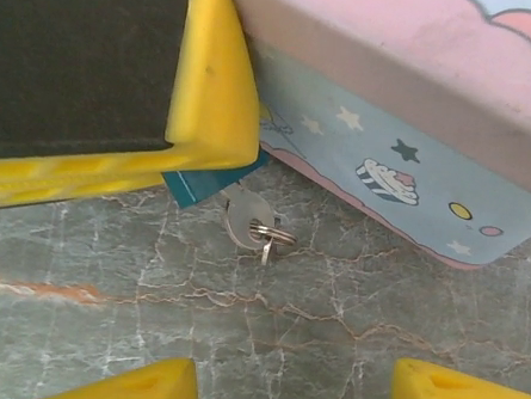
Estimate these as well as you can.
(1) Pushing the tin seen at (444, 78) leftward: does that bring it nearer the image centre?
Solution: Yes.
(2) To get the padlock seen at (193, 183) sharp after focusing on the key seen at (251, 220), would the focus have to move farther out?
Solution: No.
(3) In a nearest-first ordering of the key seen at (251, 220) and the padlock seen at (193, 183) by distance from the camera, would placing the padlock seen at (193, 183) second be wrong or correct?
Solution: Wrong.
